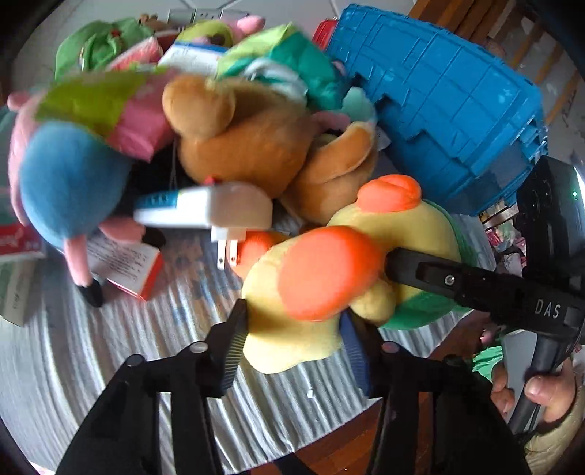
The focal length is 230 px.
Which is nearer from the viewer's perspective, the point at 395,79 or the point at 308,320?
the point at 308,320

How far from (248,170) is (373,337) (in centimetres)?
11.9

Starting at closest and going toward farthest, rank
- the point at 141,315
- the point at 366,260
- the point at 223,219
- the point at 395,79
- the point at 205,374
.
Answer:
the point at 205,374 → the point at 366,260 → the point at 223,219 → the point at 141,315 → the point at 395,79

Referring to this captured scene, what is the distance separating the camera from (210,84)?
0.091 meters

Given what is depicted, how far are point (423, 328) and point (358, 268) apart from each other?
0.209 meters

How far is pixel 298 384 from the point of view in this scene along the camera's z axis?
0.156 metres

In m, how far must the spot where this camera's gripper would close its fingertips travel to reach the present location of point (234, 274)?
0.078

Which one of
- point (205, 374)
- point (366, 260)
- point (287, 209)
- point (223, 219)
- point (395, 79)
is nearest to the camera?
point (205, 374)

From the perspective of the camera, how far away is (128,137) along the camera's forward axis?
0.098m

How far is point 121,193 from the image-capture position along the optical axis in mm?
123

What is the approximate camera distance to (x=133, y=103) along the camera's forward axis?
0.291ft

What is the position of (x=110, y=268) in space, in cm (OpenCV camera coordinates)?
(-14.1, 1.6, 13.3)

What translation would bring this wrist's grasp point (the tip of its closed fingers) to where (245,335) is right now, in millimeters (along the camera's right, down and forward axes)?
(-24, 12, -20)

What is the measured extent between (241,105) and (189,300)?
0.150 m

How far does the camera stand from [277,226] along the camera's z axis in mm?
227

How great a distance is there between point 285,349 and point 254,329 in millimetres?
20

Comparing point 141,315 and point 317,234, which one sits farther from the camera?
point 141,315

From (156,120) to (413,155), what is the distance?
401 mm

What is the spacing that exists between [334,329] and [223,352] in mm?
57

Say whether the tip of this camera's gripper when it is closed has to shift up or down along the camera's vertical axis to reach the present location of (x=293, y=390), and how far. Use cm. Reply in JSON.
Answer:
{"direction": "down", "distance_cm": 7.8}

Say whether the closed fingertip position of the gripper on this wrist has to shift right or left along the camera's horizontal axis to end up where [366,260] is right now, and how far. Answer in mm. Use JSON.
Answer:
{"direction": "right", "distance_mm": 31}

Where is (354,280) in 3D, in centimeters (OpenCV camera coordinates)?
(2.5, 1.4, 8.8)

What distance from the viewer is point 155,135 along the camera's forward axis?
10.5 centimetres

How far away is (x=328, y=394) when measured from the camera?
0.157 meters

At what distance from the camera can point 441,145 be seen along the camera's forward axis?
0.266 meters

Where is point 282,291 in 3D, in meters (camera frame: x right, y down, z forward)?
(-0.004, 0.021, 0.104)
